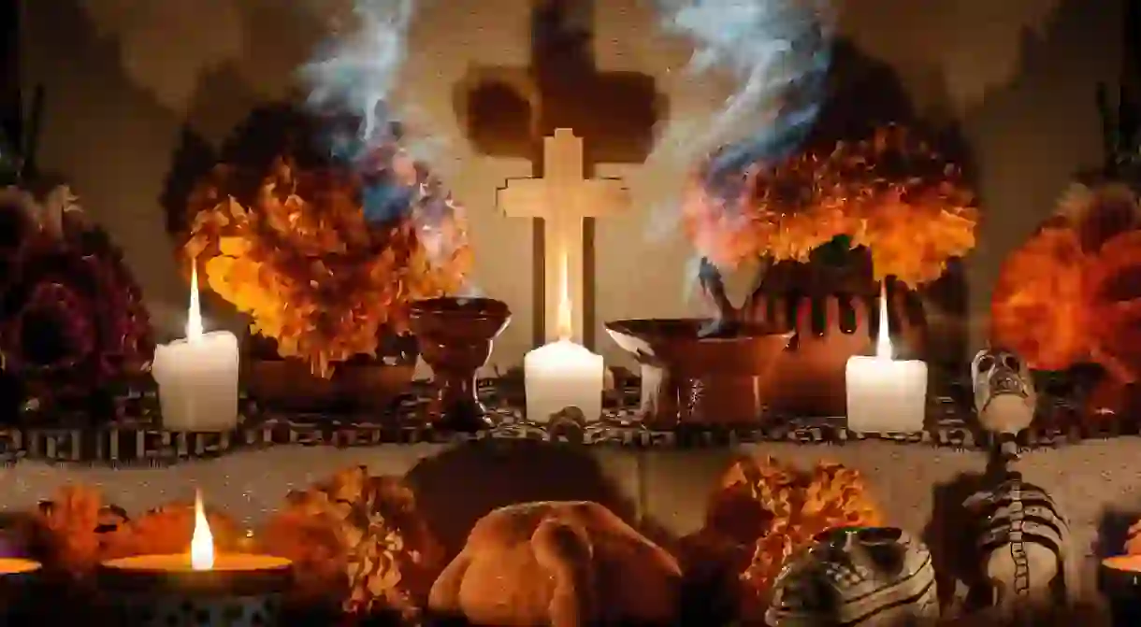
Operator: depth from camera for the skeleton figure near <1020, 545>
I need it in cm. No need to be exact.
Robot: Along the camera's viewing axis, the skeleton figure near <1020, 545> is 164 cm out.
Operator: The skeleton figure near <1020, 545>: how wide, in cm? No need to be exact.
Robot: For the skeleton figure near <1020, 545>, the width is 7 cm.
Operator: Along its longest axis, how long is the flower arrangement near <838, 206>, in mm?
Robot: The true length of the flower arrangement near <838, 206>, not its pixel size, is 229 mm.
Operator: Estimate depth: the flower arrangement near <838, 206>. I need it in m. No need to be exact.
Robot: In camera coordinates, the flower arrangement near <838, 206> has a depth of 1.80 m.
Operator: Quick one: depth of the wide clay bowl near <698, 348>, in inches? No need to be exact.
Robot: The estimated depth of the wide clay bowl near <698, 348> from the camera is 65 in.
